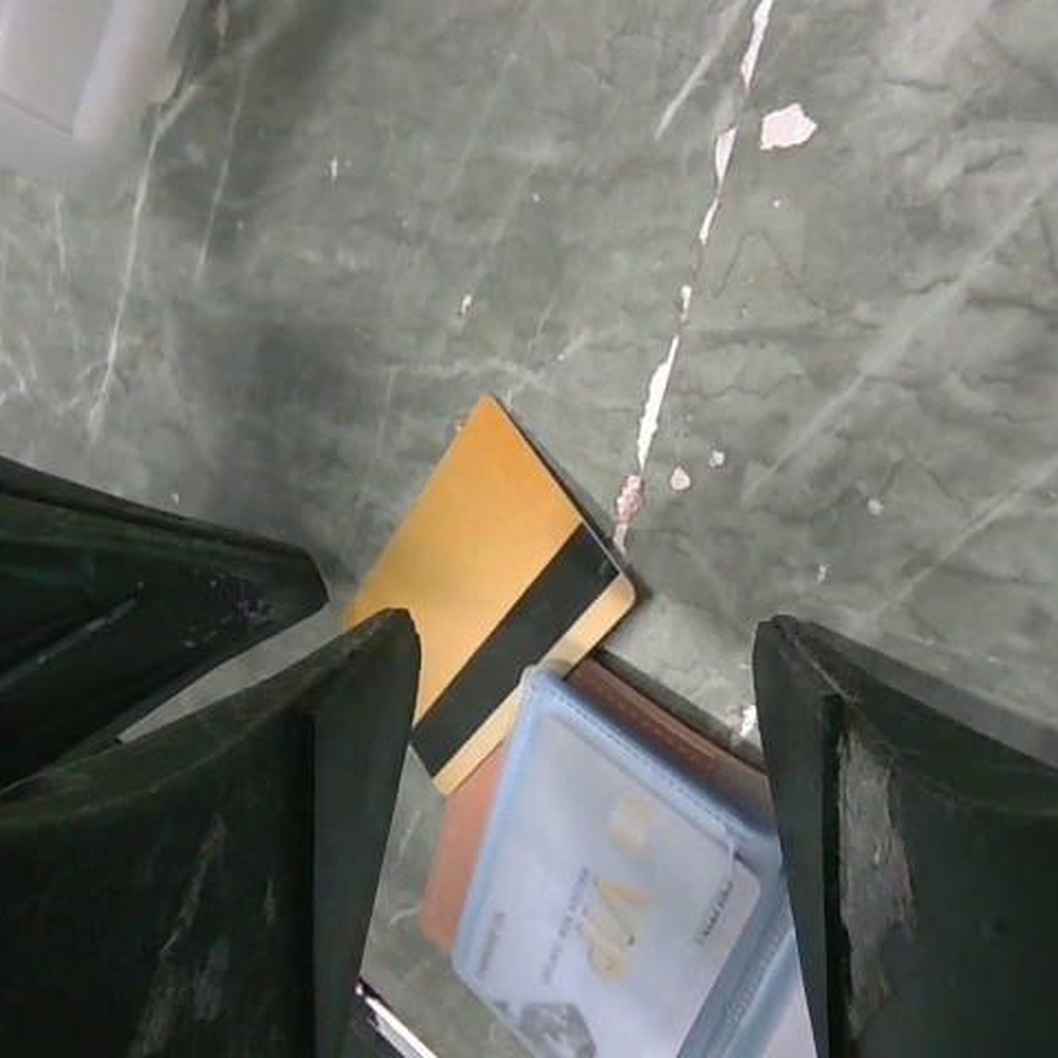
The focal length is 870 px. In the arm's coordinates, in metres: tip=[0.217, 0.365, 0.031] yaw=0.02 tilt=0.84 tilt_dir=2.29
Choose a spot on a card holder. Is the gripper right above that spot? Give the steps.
Card holder: at (624, 915)
Going straight down, the gripper lands at: (663, 588)
Gap right in the picture ≈ 0.002 m
Gap up in the picture ≈ -0.065 m
Picture right, in the arm's axes = (cos(yaw), sin(yaw)) = (cos(0.02), sin(0.02)) = (1.000, 0.020)
Picture up, in the arm's axes = (-sin(yaw), cos(yaw)) = (-0.020, 1.000)
Move = gap right × picture right + gap up × picture up = 0.002 × (1.000, 0.020) + (-0.065) × (-0.020, 1.000) = (0.003, -0.065) m
Target = tip + move = (0.217, 0.365) + (0.003, -0.065) = (0.220, 0.300) m
Distance to move = √(0.003² + (-0.065)²) = 0.065 m
Lined up (within 0.02 m)? 0.065 ≥ 0.02, so no
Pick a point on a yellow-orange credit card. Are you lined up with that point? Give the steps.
Yellow-orange credit card: at (510, 583)
Going straight down, the gripper lands at: (663, 588)
Gap right in the picture ≈ -0.036 m
Gap up in the picture ≈ -0.005 m
Picture right, in the arm's axes = (cos(yaw), sin(yaw)) = (cos(0.02), sin(0.02)) = (1.000, 0.020)
Picture up, in the arm's axes = (-sin(yaw), cos(yaw)) = (-0.020, 1.000)
Move = gap right × picture right + gap up × picture up = -0.036 × (1.000, 0.020) + (-0.005) × (-0.020, 1.000) = (-0.036, -0.006) m
Target = tip + move = (0.217, 0.365) + (-0.036, -0.006) = (0.181, 0.359) m
Distance to move = √((-0.036)² + (-0.006)²) = 0.036 m
Lined up (within 0.02 m)? 0.036 ≥ 0.02, so no
